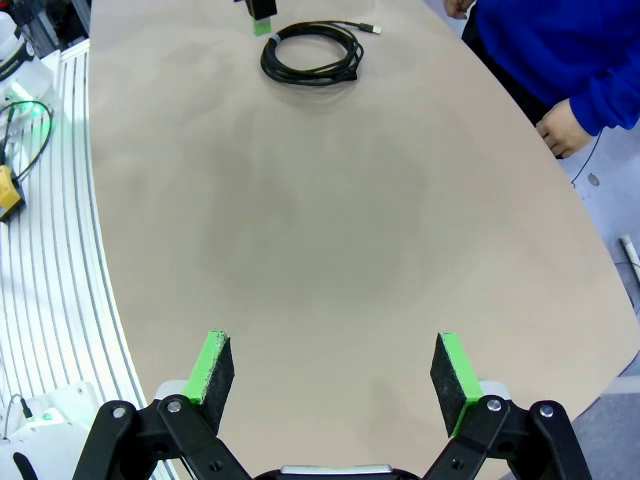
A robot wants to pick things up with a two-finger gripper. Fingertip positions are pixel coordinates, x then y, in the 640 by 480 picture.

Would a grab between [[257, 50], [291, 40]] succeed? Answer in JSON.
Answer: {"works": false, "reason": "slips"}

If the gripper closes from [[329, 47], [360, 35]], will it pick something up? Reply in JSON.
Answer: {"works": true}

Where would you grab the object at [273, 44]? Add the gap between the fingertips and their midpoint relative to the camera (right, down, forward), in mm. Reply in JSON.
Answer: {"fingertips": [[338, 52], [368, 54]], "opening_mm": 44, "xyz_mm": [48, -280, 472]}

